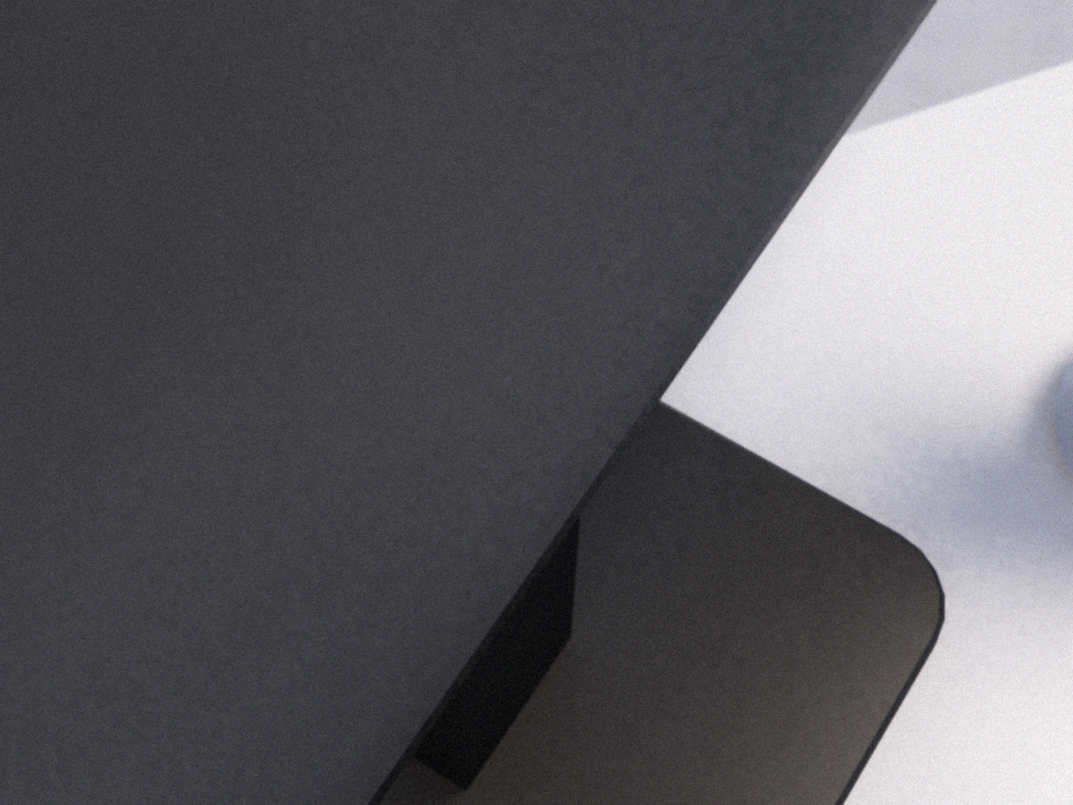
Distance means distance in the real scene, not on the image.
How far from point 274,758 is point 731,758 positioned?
0.25m

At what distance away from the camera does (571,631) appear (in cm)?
57.1

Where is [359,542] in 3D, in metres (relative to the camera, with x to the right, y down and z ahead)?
(-0.028, 0.022, 0.311)

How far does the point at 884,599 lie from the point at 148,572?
369 millimetres

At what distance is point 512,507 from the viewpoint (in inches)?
15.26

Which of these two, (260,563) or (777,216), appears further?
(777,216)

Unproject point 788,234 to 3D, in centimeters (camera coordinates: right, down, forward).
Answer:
(8.3, -5.6, 65.0)

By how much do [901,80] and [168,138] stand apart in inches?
62.33

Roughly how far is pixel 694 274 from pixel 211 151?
236 millimetres

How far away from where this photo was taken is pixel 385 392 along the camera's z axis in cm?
28.6

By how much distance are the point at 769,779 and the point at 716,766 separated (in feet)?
0.05

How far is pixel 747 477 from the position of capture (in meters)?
0.59

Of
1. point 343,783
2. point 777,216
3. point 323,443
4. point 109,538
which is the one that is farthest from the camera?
point 777,216

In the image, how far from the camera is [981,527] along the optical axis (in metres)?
0.60

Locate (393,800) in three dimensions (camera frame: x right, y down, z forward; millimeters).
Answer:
(-40, 111, 546)

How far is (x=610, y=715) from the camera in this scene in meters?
0.56

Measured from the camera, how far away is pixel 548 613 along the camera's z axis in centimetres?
52.4

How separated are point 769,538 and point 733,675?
0.04 metres

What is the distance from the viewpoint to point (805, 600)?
1.891ft

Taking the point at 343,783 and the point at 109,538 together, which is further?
the point at 343,783

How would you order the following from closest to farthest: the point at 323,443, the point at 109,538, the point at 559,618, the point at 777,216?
the point at 109,538, the point at 323,443, the point at 777,216, the point at 559,618

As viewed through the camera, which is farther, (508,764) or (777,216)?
(508,764)

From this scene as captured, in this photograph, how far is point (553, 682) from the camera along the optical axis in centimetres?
56.3
